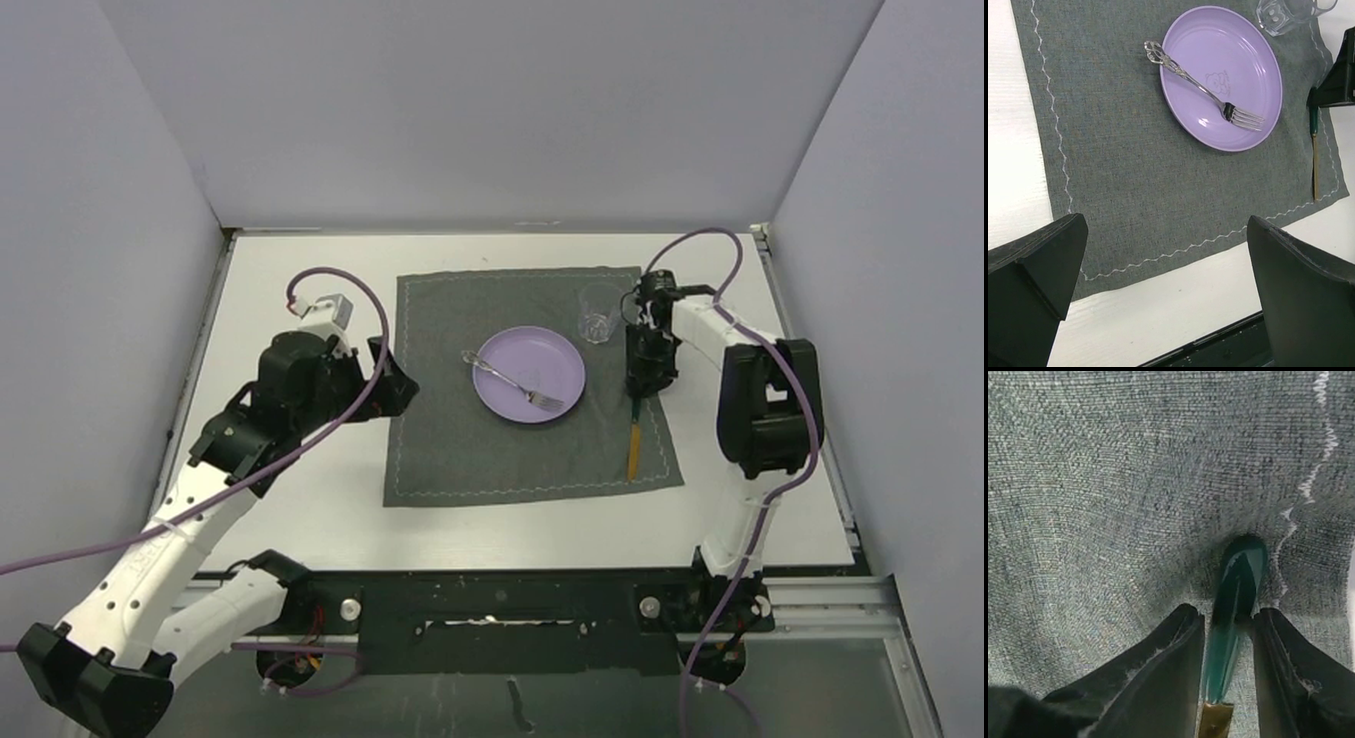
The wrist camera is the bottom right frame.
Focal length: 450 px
depth to the spot at column 1114, row 653:
0.177m.
depth to the green handle at column 1238, row 579:
0.133m.
depth to the spot at column 1289, row 646:
0.099m.
depth to the spot at column 1262, row 421:
0.109m.
depth to the spot at column 1342, row 691:
0.073m.
